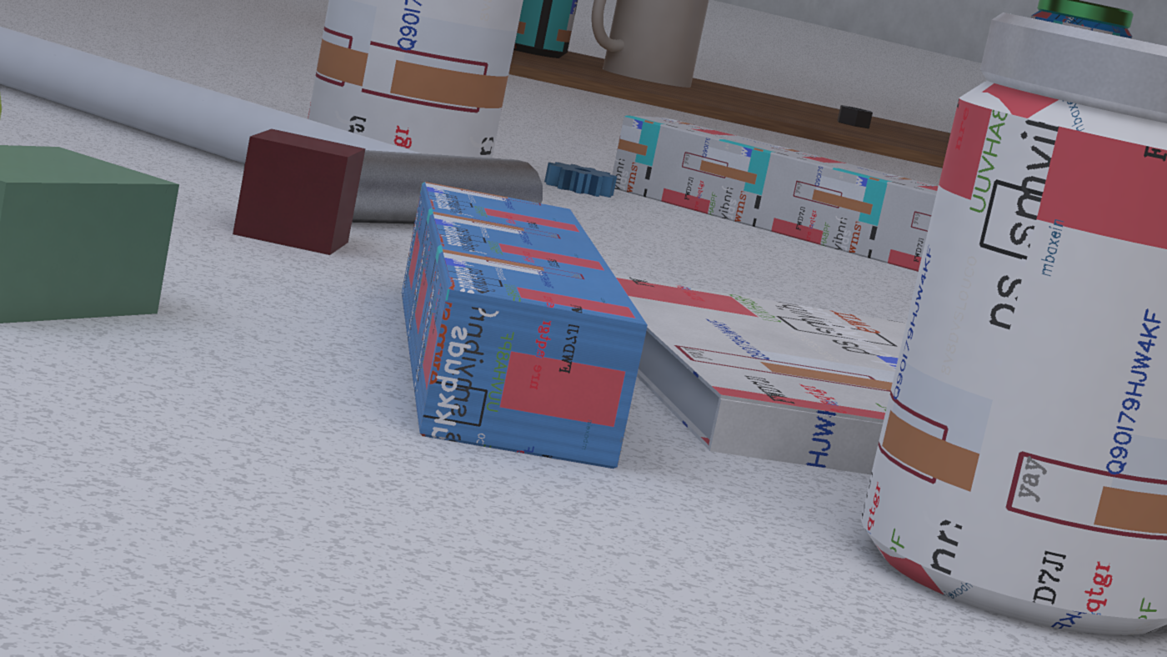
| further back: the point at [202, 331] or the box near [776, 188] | box near [776, 188] |
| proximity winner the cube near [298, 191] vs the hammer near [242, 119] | cube |
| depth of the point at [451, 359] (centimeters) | 51 |
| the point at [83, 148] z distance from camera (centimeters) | 86 |
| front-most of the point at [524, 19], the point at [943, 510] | point at [943, 510] |
